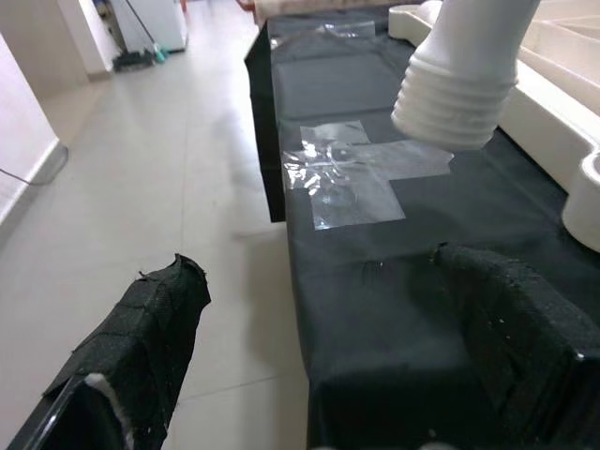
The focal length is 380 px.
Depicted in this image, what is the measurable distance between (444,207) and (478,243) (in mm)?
33

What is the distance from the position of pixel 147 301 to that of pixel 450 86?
168 mm

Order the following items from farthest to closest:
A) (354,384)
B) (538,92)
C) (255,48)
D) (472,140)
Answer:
(255,48) → (538,92) → (472,140) → (354,384)

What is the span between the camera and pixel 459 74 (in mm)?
177

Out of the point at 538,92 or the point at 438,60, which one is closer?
the point at 438,60

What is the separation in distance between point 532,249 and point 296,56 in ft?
1.325

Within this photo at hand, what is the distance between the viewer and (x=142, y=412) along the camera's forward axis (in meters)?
0.069

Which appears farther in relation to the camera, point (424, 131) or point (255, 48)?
point (255, 48)

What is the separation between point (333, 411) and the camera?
15.0cm

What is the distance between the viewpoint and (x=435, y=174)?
251 millimetres

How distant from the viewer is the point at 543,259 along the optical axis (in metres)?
0.187

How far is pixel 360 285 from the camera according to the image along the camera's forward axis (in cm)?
18.4

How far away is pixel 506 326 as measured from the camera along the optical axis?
73 millimetres

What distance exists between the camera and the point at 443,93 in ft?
0.611

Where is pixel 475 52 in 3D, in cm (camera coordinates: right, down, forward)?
(7.8, -7.9, 17.2)

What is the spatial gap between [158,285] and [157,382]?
0.020 metres

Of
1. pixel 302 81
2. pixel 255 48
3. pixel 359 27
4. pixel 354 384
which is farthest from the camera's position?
pixel 255 48

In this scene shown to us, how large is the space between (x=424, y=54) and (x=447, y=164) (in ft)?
0.304

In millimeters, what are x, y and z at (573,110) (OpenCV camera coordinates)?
(181, -78, 255)

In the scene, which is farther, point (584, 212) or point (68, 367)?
point (584, 212)

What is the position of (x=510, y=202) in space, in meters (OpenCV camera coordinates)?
(0.121, -0.014, 0.224)

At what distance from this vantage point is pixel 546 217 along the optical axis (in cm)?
21.0

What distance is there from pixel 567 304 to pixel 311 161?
0.224 meters
